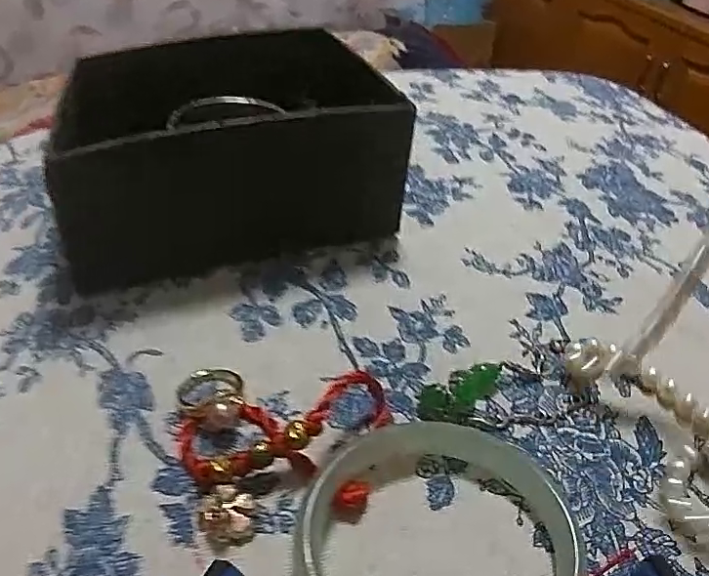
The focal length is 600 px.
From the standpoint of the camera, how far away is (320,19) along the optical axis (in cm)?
204.8

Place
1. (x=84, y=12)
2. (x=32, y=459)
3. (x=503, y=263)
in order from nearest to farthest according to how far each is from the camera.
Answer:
(x=32, y=459)
(x=503, y=263)
(x=84, y=12)

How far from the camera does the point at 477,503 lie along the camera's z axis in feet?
0.484

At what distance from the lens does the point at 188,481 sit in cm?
14.9

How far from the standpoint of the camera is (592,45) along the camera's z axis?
59.11 inches

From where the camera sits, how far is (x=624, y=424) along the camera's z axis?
0.561ft

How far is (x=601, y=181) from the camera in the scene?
0.304 metres

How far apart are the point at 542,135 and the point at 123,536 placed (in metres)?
0.310

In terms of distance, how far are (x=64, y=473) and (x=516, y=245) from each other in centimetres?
18.9

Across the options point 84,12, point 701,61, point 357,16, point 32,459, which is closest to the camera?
point 32,459

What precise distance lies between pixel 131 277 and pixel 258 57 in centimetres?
14.4

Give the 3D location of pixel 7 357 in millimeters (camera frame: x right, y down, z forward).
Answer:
(-121, 18, 183)

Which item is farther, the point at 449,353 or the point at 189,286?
the point at 189,286

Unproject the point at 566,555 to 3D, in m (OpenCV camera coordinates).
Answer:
(0.053, 0.066, 0.132)

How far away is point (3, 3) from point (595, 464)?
2.087 m

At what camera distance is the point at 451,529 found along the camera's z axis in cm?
14.1

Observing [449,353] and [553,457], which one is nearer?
[553,457]

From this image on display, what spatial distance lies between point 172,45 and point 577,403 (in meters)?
0.247

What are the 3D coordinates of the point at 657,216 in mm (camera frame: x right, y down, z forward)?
(153, -42, 281)

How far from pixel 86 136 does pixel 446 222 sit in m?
0.176

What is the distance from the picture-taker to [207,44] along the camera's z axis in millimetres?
282

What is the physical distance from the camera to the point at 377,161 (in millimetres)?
215

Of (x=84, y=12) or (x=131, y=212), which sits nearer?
(x=131, y=212)
